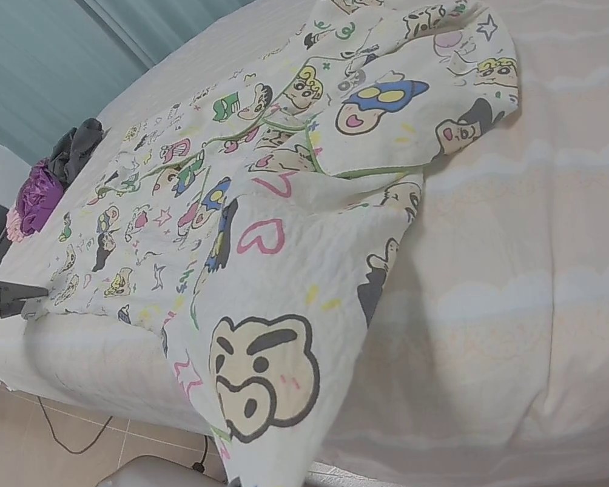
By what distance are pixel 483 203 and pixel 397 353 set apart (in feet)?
0.295

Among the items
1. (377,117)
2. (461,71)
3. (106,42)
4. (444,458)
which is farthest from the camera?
(106,42)

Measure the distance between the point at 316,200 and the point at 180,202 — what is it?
0.195 meters

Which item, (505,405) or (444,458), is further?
(444,458)

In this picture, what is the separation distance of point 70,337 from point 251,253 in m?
0.297

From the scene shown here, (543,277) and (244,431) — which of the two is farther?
(543,277)

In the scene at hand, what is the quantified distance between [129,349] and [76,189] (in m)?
0.635

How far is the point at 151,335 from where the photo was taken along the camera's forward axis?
211 millimetres

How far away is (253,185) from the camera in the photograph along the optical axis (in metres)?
0.142

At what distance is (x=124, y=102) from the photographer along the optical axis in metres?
1.104

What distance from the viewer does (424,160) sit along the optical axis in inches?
7.30

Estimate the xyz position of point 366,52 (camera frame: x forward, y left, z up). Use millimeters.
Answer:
(282, -60, 179)

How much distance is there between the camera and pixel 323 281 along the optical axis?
0.322ft

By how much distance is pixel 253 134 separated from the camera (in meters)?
0.295

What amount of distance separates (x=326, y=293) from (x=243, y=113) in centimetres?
30.6

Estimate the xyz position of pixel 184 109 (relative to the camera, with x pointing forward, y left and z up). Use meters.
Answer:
(0.488, 0.188, 0.227)

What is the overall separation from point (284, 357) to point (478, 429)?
114 millimetres

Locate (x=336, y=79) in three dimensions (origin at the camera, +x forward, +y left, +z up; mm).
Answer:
(285, -32, 151)

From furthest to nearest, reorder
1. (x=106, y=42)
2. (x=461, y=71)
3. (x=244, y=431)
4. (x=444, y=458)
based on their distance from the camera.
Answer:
(x=106, y=42), (x=461, y=71), (x=444, y=458), (x=244, y=431)

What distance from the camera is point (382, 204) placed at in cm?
15.4

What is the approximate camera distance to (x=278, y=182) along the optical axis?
0.146 metres

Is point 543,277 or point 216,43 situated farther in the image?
point 216,43

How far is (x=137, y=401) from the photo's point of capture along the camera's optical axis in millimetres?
233
